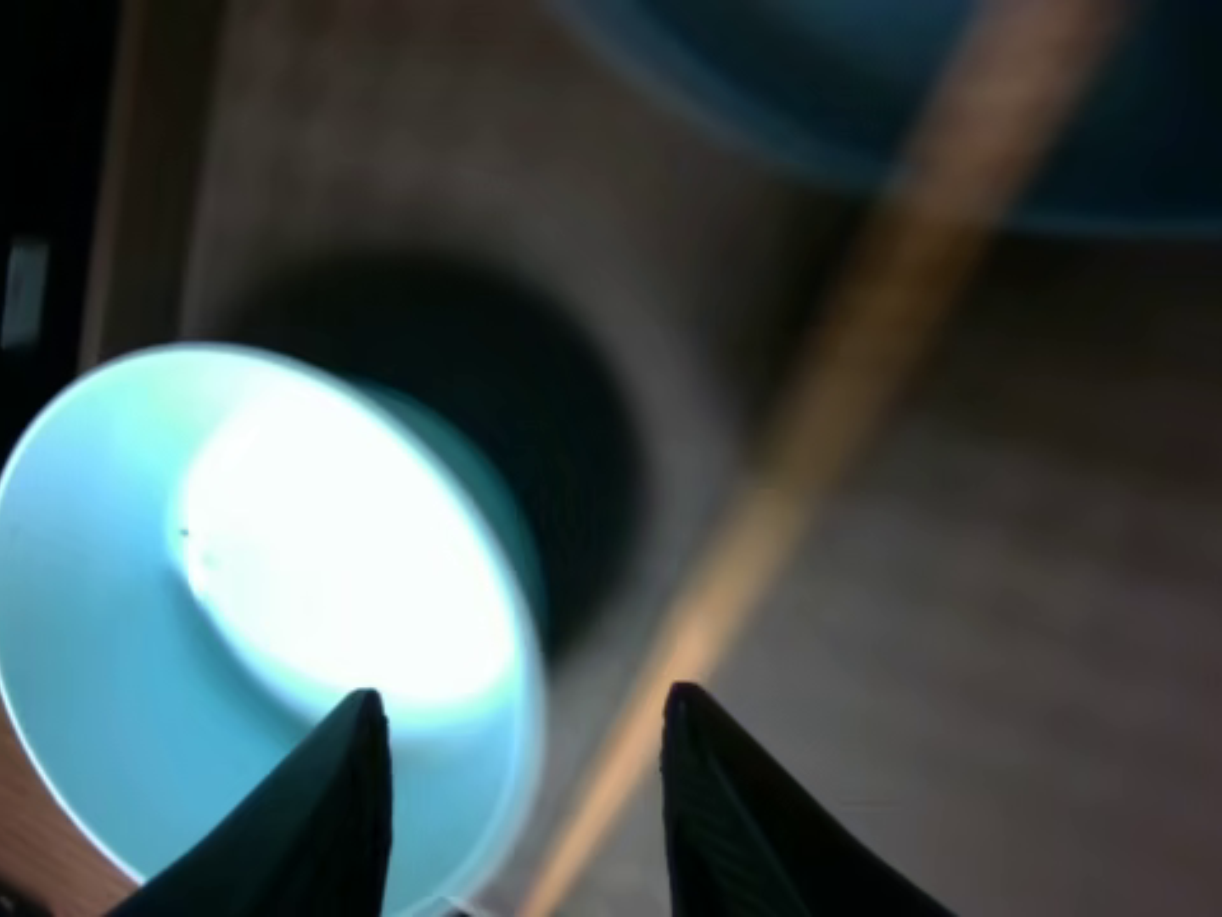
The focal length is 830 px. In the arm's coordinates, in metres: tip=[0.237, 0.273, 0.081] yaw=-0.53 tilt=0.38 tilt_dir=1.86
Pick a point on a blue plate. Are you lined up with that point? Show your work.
Blue plate: at (1190, 154)
Going straight down, the gripper lands at: (624, 550)
Offset right in the picture ≈ 0.093 m
Offset up in the picture ≈ 0.077 m
Picture right, in the arm's axes = (cos(yaw), sin(yaw)) = (cos(-0.53), sin(-0.53)) = (0.863, -0.506)
Picture up, in the arm's axes = (-sin(yaw), cos(yaw)) = (0.506, 0.863)
Move = offset right · picture right + offset up · picture up = 0.093 · (0.863, -0.506) + 0.077 · (0.506, 0.863) = (0.119, 0.019) m
Goal = tip + move = (0.237, 0.273) + (0.119, 0.019) = (0.356, 0.292) m
Distance to move = √(0.119² + 0.019²) = 0.121 m
Lined up (within 0.02 m)? 0.121 ≥ 0.02, so no
